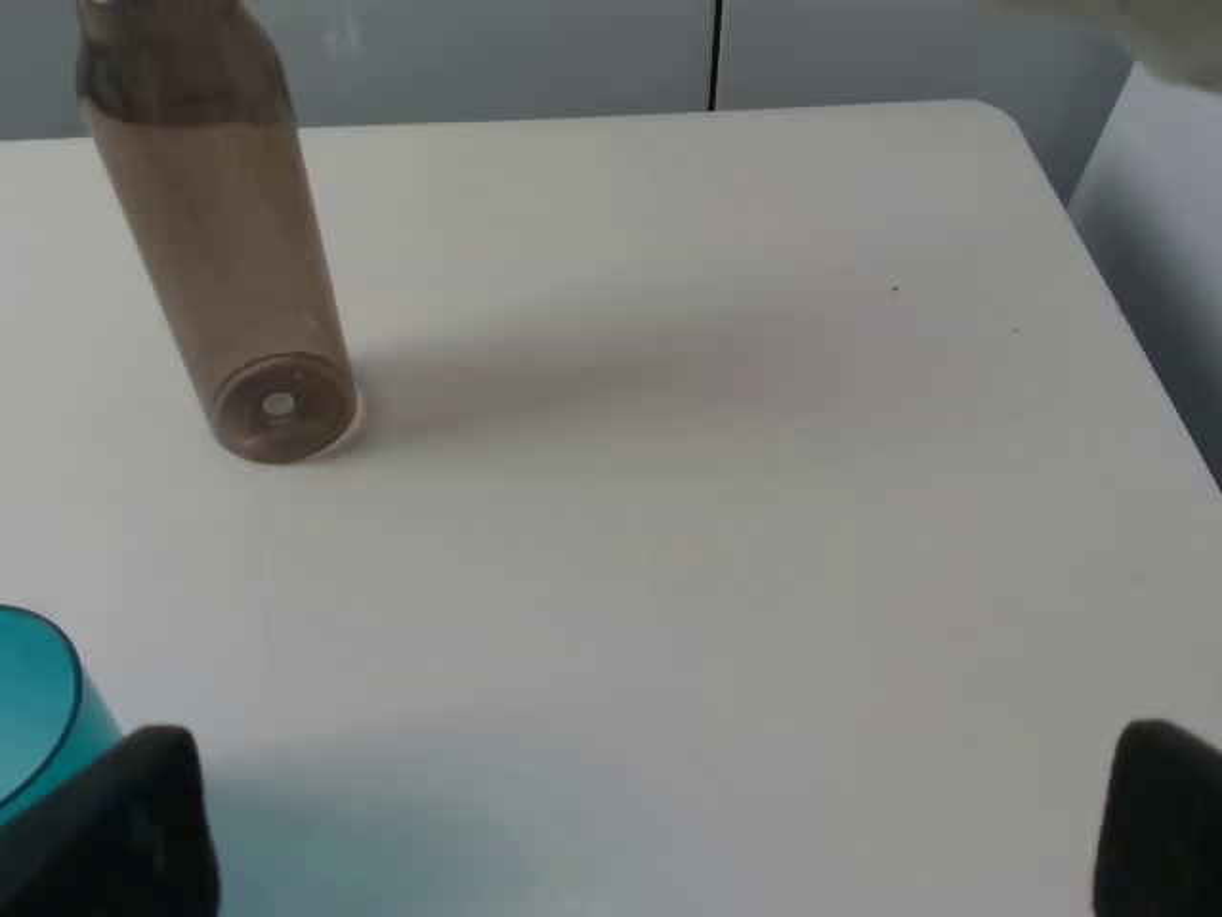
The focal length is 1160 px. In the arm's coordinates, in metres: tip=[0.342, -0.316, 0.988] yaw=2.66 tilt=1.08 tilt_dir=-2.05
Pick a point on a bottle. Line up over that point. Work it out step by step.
Bottle: at (220, 228)
Spot straight below the gripper: below the image
Gap right in the image ≈ -0.124 m
Gap up in the image ≈ 0.253 m
Image right, in the arm's axes = (cos(yaw), sin(yaw)) = (cos(2.66), sin(2.66)) = (-0.886, 0.463)
Image up, in the arm's axes = (-sin(yaw), cos(yaw)) = (-0.463, -0.886)
Move = gap right × image right + gap up × image up = -0.124 × (-0.886, 0.463) + 0.253 × (-0.463, -0.886) = (-0.007, -0.282) m
Goal = tip + move = (0.342, -0.316) + (-0.007, -0.282) = (0.335, -0.598) m
Length of the move = √((-0.007)² + (-0.282)²) = 0.282 m
Already lined up (within 0.02 m)? 0.282 ≥ 0.02, so no
